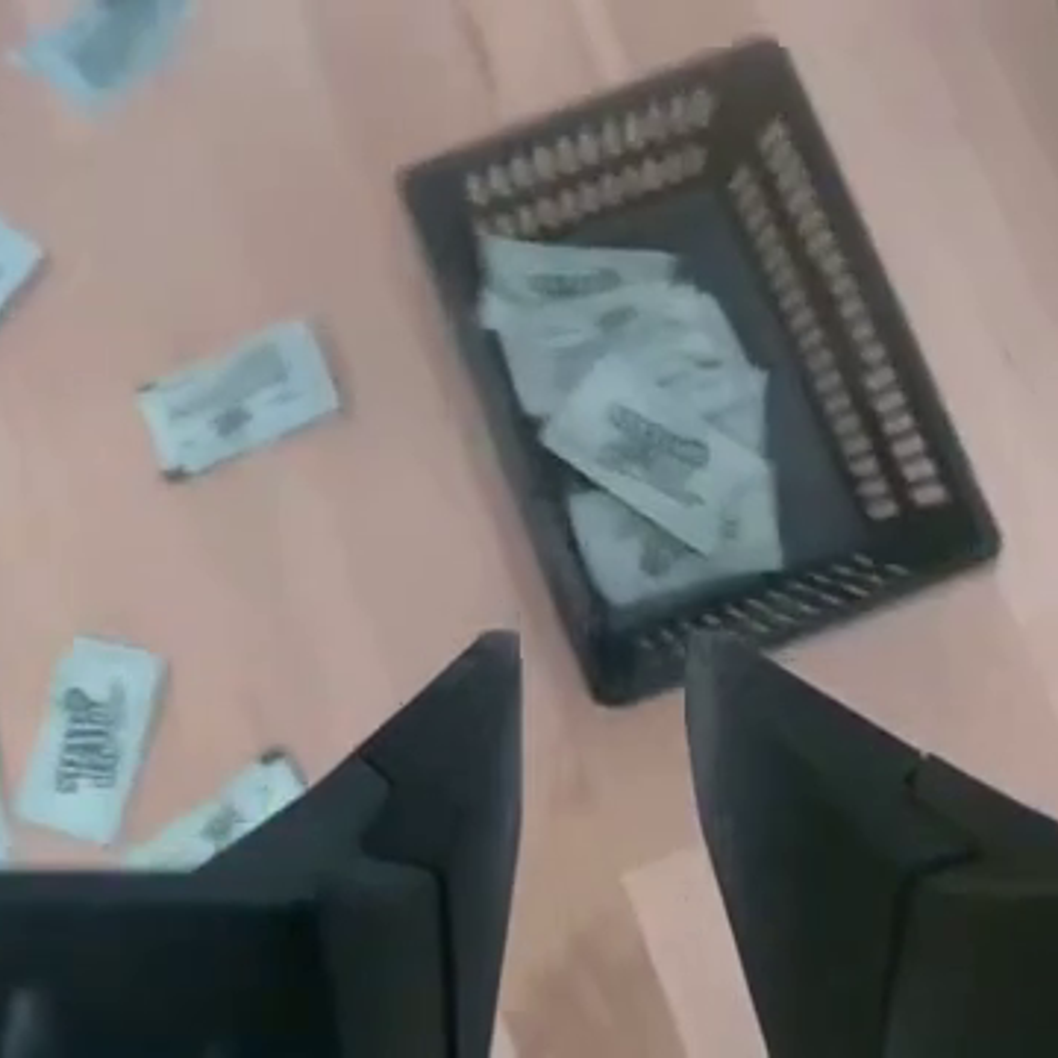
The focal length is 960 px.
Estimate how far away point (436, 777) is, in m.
0.07
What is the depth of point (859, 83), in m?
0.31
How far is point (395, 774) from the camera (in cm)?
6.8
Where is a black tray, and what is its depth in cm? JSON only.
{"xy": [683, 166], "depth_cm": 29.7}
